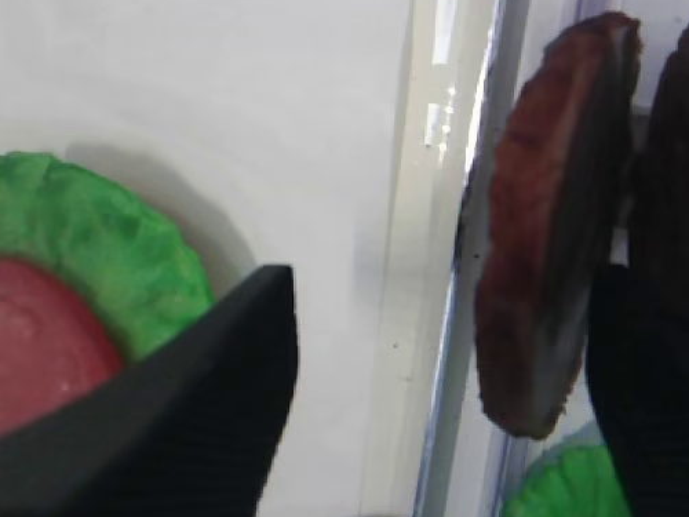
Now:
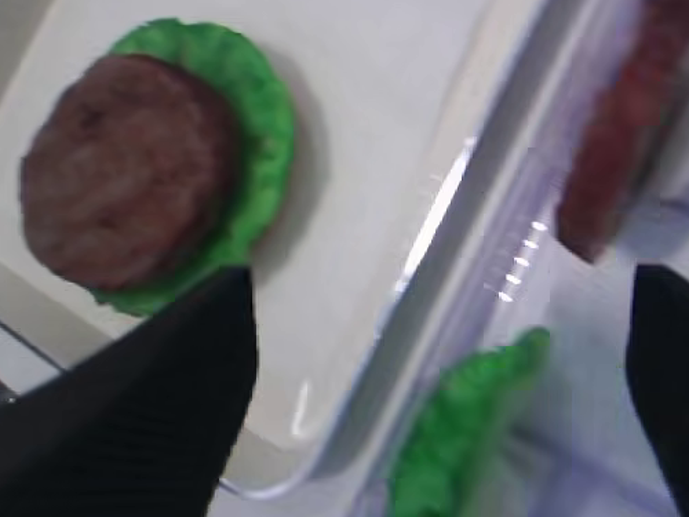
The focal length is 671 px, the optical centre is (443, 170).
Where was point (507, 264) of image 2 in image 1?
hidden
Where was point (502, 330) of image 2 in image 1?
hidden
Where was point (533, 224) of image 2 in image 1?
hidden
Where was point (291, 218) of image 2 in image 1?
hidden
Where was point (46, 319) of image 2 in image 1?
out of view
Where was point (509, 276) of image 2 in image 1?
hidden
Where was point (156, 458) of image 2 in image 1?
on the gripper
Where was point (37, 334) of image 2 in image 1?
out of view
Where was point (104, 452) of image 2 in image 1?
on the gripper
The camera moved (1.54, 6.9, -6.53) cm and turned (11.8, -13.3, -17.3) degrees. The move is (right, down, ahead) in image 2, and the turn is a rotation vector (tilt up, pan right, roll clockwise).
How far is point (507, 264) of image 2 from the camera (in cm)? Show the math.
Match in image 1: hidden, so can't triangulate
Estimated depth: about 25.0 cm
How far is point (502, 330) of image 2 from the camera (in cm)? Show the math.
Match in image 1: hidden, so can't triangulate
Estimated depth: about 24.7 cm
